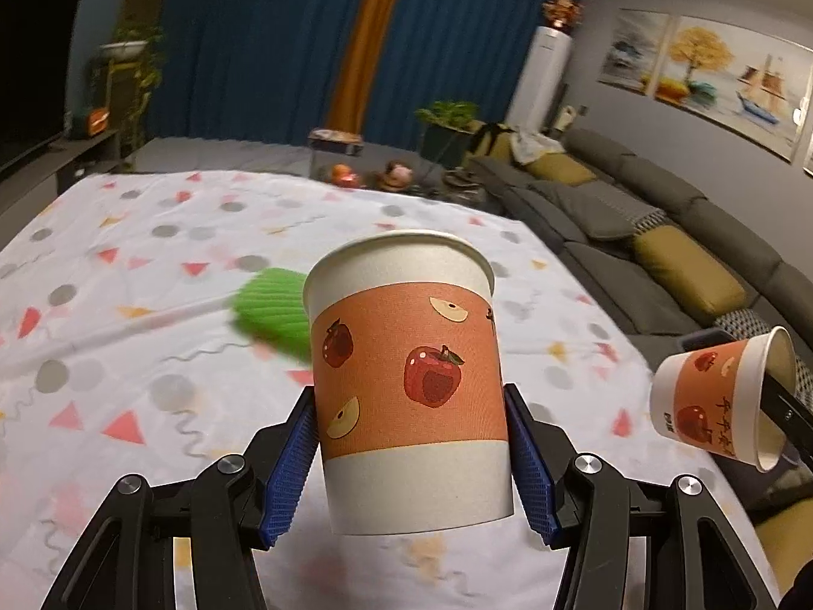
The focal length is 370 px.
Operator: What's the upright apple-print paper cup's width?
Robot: 5.3 centimeters.
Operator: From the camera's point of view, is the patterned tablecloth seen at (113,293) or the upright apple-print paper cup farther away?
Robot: The patterned tablecloth.
